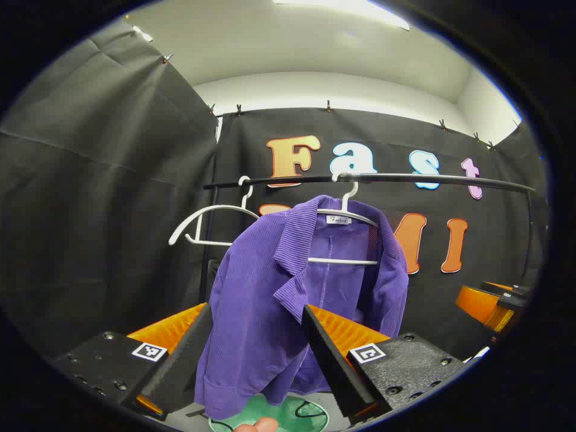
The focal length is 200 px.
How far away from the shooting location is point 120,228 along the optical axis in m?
0.414

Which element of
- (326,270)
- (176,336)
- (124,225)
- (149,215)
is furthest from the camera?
(149,215)

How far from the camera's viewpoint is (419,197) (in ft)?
2.682

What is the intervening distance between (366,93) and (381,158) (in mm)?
1379

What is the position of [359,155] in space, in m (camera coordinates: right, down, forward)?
(0.351, -0.326, 0.835)

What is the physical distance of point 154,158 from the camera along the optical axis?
0.550m

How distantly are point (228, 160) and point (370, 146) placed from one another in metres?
0.759

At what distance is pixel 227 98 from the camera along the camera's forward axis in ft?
4.435

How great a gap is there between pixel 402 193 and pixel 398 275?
68.0 centimetres

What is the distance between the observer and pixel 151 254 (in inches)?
21.57

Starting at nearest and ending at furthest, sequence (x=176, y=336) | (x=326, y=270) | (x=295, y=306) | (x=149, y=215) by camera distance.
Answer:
(x=176, y=336), (x=295, y=306), (x=326, y=270), (x=149, y=215)

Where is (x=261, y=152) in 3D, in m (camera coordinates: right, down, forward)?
(-0.131, -0.376, 0.945)

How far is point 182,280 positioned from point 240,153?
0.791m

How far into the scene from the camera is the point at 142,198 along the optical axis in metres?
0.511

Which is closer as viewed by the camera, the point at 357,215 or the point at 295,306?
the point at 295,306

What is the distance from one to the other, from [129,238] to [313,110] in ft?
3.697

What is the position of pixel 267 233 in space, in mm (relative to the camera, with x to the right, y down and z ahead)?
(-31, 31, 294)

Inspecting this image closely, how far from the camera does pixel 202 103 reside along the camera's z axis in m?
0.798

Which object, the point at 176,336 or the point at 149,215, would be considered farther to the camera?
the point at 149,215

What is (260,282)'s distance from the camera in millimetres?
275

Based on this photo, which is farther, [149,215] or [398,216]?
[398,216]

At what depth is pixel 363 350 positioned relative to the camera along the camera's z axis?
0.067 metres

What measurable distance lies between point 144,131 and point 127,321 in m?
0.748
